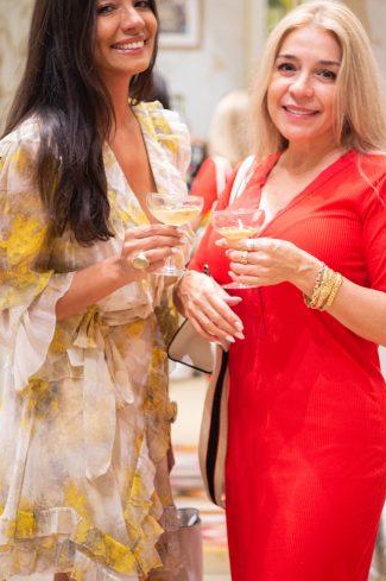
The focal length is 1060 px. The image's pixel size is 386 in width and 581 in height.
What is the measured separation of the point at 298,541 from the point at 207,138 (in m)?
1.84

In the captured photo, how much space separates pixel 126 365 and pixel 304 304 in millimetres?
414

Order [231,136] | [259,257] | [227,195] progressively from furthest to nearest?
[231,136] > [227,195] > [259,257]

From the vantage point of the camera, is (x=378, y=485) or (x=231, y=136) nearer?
(x=378, y=485)

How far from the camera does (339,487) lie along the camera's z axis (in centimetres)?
226

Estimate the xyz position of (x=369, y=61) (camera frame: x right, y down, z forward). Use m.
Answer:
(0.39, -0.51, 2.33)

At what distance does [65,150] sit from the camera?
2.19 meters

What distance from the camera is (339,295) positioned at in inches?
85.4

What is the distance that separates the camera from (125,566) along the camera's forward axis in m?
2.26

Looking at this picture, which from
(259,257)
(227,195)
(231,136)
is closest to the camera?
(259,257)

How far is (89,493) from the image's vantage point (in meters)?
2.26

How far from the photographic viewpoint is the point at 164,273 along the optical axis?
2220 millimetres

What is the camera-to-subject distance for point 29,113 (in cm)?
228

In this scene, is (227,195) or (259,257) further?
(227,195)

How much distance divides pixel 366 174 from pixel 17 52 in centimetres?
181

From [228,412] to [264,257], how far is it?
1.48ft

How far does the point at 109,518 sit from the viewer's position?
89.3 inches

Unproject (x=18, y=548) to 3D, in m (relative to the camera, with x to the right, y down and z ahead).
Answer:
(-0.37, 0.54, 2.27)

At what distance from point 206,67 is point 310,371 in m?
1.79

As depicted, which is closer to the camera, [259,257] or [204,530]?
[259,257]

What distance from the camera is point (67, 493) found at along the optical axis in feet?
7.41

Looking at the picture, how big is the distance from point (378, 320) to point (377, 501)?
0.41 m

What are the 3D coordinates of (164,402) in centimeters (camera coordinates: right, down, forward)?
(-7, 26, 245)
